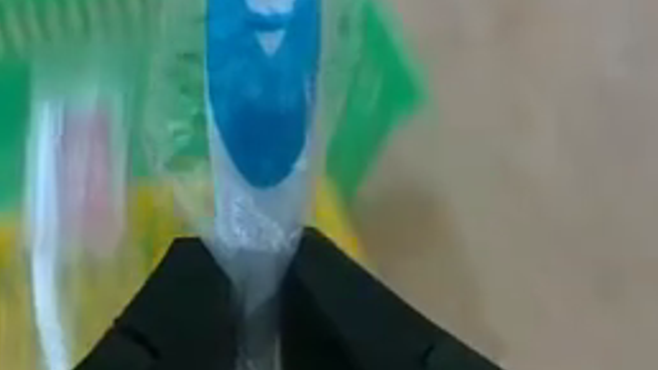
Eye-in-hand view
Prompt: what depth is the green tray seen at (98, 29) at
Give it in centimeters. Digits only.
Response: 27.6

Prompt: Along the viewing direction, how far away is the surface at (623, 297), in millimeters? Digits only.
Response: 242

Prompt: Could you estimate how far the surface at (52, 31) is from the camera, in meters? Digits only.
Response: 0.271

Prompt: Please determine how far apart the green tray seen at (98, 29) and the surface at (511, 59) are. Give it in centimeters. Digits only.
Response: 14.0

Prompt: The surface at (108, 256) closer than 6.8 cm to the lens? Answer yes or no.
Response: no

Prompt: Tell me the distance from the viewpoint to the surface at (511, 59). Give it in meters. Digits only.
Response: 0.286

